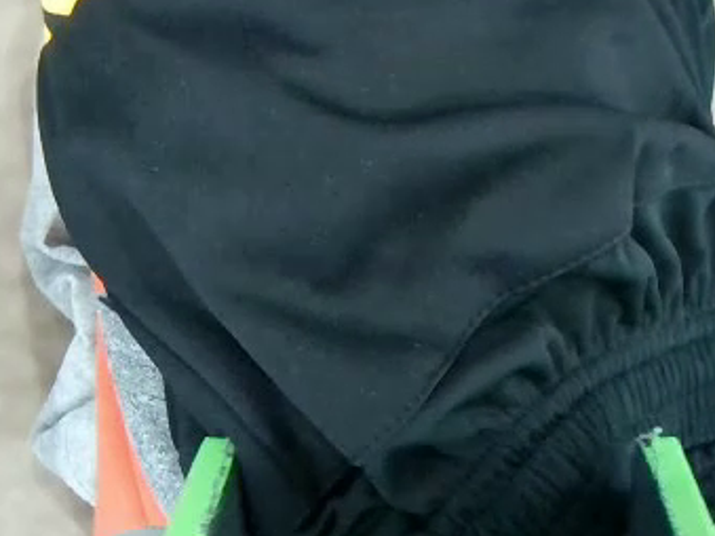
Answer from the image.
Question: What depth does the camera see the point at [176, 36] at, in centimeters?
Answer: Approximately 14.3 centimeters

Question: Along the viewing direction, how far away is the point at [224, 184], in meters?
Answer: Approximately 0.138 meters

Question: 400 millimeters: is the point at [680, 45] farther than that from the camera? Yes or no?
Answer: No

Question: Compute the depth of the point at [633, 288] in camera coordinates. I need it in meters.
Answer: Approximately 0.145 meters

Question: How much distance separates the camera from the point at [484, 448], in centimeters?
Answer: Approximately 13.1 centimeters

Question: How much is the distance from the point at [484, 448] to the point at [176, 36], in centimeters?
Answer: Approximately 9.7 centimeters

